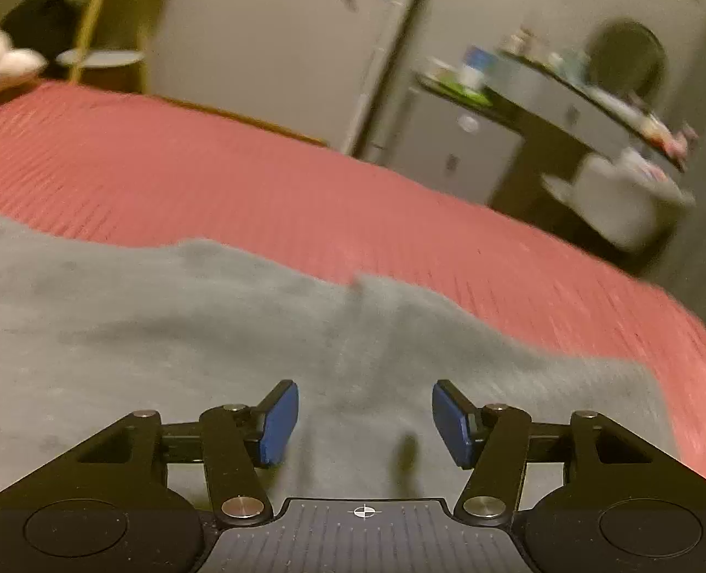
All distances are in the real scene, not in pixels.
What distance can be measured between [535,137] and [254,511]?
65.02 inches

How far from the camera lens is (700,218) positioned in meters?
1.176

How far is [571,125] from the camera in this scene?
1.295m

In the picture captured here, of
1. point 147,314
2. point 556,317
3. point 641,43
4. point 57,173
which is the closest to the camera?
point 147,314

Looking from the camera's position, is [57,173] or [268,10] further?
[268,10]

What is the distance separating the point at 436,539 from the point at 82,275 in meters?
0.253

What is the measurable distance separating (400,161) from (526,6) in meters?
0.948

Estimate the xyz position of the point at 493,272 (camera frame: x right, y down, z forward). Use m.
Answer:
(0.150, -0.015, 0.417)

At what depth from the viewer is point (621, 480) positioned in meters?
0.058

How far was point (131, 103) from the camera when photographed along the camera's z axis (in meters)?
0.459

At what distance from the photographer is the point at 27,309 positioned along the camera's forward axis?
0.182 meters

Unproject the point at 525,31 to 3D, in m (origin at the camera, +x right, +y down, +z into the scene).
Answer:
(0.730, -1.101, 1.383)

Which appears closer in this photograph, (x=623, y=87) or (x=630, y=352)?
(x=630, y=352)

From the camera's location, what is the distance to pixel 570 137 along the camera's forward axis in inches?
54.22

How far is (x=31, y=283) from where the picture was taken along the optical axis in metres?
0.196

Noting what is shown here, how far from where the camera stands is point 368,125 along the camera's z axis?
1.560 m

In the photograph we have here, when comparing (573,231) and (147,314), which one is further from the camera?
(573,231)

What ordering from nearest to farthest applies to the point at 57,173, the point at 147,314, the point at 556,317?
the point at 147,314 < the point at 57,173 < the point at 556,317

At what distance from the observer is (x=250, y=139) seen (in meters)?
0.478

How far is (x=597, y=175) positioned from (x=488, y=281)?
3.820ft

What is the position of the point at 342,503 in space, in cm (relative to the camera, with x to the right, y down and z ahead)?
(-0.2, 3.8, 6.3)

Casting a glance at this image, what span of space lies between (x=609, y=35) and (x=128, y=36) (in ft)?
7.483

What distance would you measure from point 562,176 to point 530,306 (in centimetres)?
136.9
